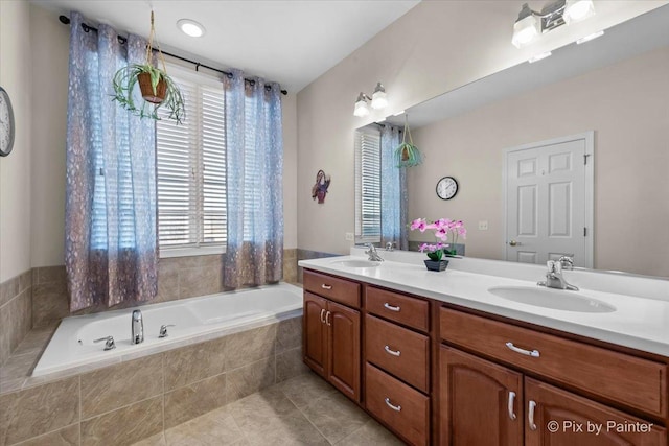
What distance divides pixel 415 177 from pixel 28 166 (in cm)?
265

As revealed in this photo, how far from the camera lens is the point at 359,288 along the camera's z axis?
1.62m

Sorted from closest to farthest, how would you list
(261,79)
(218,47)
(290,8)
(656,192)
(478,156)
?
(656,192), (478,156), (290,8), (218,47), (261,79)

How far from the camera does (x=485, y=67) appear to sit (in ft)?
5.12

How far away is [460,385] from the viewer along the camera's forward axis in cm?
112

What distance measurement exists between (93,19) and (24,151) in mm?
1102

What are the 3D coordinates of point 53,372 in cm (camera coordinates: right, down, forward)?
(-137, 73, 134)

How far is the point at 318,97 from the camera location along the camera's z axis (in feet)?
9.51

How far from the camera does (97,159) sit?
2.01 m

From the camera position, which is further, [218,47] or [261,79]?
[261,79]

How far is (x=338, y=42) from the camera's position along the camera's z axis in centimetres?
231

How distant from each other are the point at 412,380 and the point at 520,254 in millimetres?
850

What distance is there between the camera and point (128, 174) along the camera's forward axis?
211 cm

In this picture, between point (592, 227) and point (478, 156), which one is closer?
point (592, 227)

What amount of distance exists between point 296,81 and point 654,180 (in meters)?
2.85

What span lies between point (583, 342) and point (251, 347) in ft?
5.91

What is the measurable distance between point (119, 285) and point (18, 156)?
1035 mm

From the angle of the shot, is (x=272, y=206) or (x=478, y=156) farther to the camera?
(x=272, y=206)

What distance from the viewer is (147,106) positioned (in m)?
2.18

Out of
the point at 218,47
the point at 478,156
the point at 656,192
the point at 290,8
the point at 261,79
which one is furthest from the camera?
the point at 261,79

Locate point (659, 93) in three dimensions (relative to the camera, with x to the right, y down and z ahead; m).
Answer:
(1.24, -0.50, 1.05)

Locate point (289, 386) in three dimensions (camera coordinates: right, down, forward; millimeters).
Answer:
(-332, 1199, 2000)

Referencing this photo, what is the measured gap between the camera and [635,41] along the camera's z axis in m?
1.10
